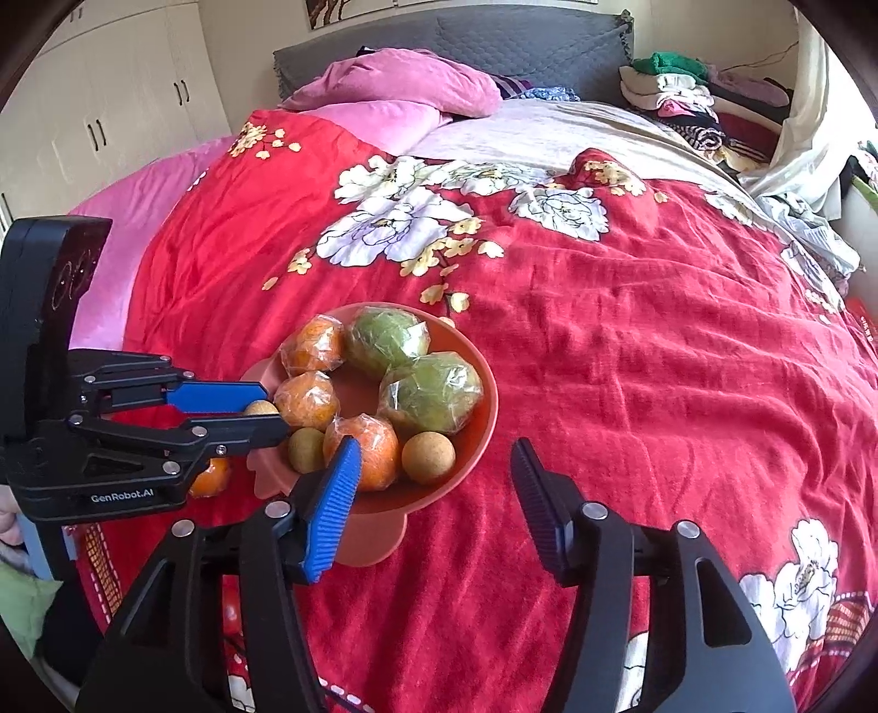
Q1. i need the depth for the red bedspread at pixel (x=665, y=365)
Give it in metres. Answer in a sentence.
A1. From where the picture was taken, the red bedspread at pixel (x=665, y=365) is about 0.164 metres away.

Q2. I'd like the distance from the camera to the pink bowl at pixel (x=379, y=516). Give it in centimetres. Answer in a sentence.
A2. The estimated depth of the pink bowl at pixel (x=379, y=516) from the camera is 13.3 centimetres.

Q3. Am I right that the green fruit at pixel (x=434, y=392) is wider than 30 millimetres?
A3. Yes

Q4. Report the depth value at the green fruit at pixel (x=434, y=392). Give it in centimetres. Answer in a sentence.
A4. Seen from the camera, the green fruit at pixel (x=434, y=392) lies at a depth of 15.8 centimetres.

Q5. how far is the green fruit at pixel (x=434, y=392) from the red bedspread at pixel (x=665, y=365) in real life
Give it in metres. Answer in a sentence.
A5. The real-world distance between the red bedspread at pixel (x=665, y=365) and the green fruit at pixel (x=434, y=392) is approximately 0.136 metres.

